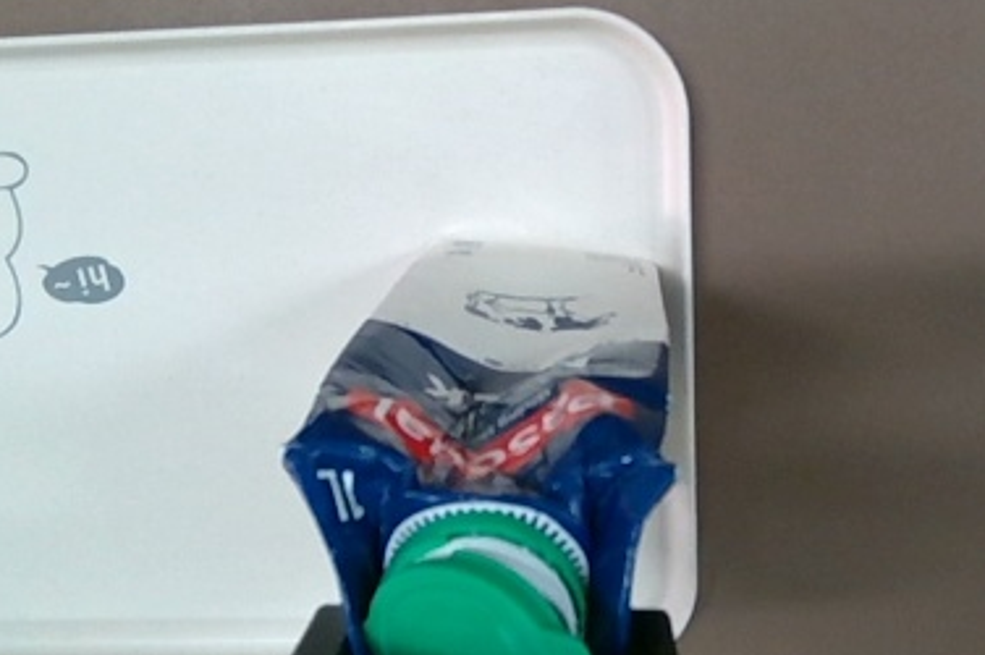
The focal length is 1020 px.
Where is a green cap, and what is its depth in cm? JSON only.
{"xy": [480, 603], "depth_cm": 13.2}
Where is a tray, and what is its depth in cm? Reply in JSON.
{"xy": [48, 399], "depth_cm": 35.1}
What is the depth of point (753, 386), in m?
0.337
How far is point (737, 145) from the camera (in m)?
0.324
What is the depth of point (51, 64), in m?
0.330
